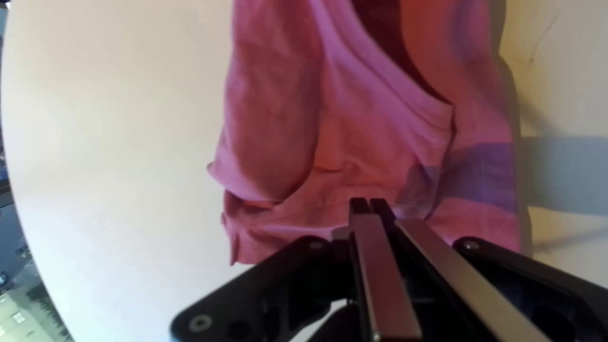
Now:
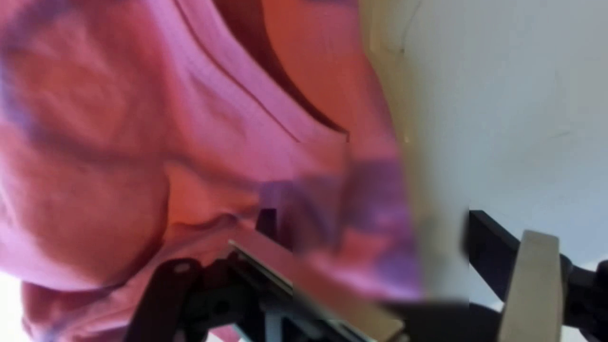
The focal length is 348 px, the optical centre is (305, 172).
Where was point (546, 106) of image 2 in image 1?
out of view
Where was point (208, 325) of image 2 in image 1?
on the gripper
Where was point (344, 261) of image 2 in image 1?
[451, 226]
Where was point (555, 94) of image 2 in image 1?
out of view
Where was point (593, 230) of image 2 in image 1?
out of view
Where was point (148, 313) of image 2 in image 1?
on the gripper
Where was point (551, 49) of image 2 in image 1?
out of view
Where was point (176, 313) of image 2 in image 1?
on the gripper
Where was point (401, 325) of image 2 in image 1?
on the gripper
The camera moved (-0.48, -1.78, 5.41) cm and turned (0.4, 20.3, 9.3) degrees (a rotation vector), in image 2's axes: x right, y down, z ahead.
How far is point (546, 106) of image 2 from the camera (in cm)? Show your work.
Same point in image 1: out of view, so can't triangulate
Depth by eye: about 16.3 cm
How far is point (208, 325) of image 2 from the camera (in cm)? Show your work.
Same point in image 1: it moves with the camera, so can't triangulate
Depth by eye: about 10.9 cm
